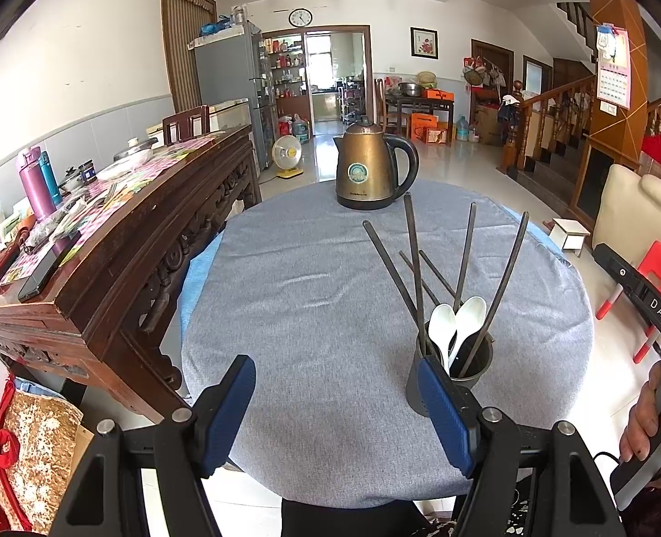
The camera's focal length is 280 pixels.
What's the depth of the carved wooden sideboard seen at (x=121, y=248) in this frame in millimeters? roughly 329 millimetres
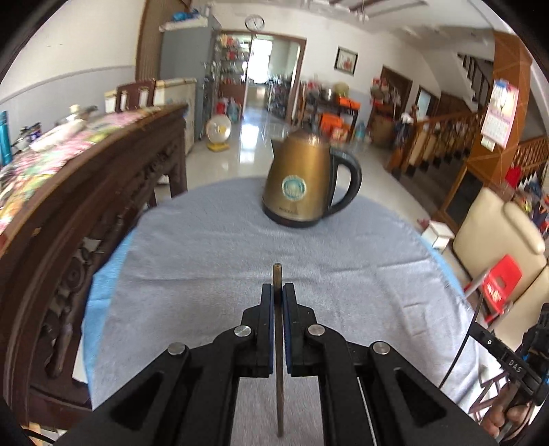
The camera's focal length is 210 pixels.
What's the depth of the cloth seen at (x=213, y=268) in this frame in millimeters? roughly 369 millimetres
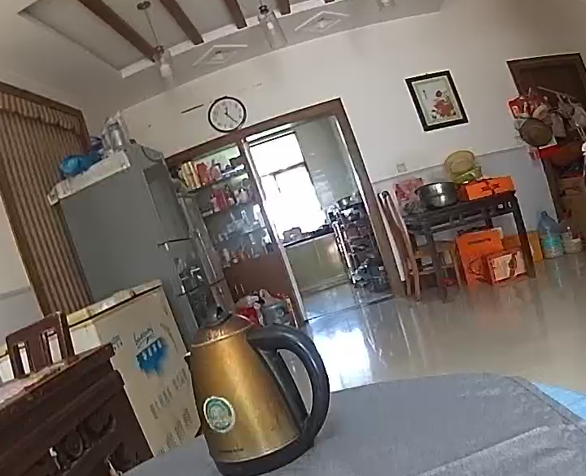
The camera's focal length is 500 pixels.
What's the depth of point (x=191, y=474) in this frame in millimeters? roughly 691 millimetres
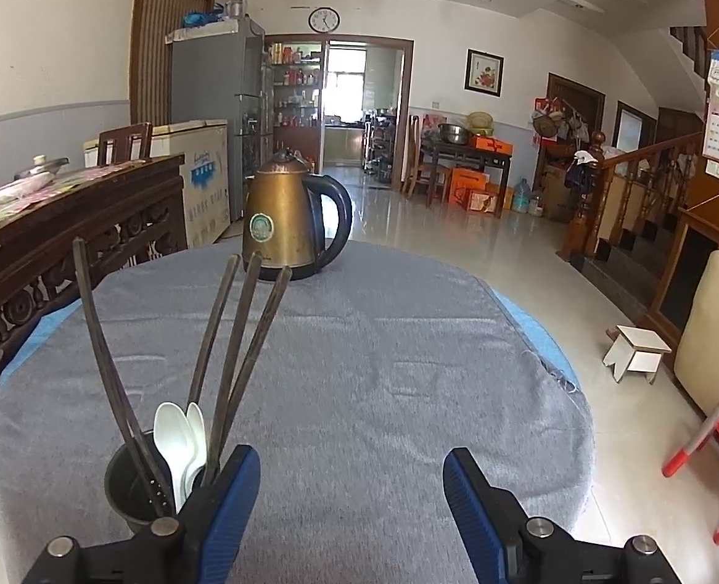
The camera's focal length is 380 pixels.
What's the depth of the white stool seen at (x=638, y=353) in this frame in millimeters? roughly 1406 millimetres
